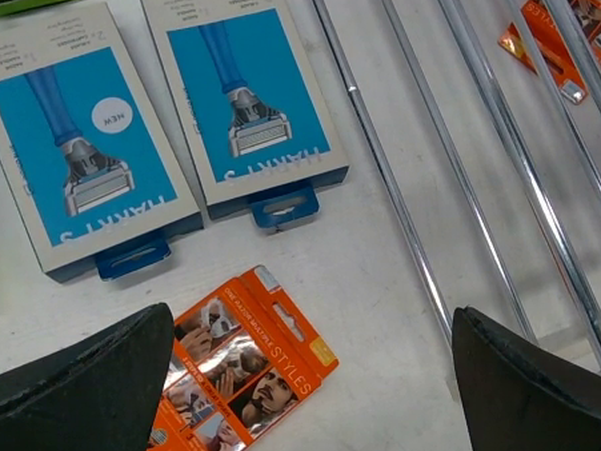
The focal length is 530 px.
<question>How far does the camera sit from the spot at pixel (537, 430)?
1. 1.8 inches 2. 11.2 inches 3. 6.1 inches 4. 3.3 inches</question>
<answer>4.</answer>
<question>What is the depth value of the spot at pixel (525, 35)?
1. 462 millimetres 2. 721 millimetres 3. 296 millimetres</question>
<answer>1.</answer>
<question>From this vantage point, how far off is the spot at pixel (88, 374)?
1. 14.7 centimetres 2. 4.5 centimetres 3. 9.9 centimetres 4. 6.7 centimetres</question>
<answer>3.</answer>
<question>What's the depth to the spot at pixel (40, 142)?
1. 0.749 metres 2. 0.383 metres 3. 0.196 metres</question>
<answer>2.</answer>
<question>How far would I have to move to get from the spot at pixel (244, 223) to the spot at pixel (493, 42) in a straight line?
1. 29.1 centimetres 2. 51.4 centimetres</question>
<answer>1.</answer>
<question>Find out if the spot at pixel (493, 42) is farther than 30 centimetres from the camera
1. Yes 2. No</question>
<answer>1.</answer>
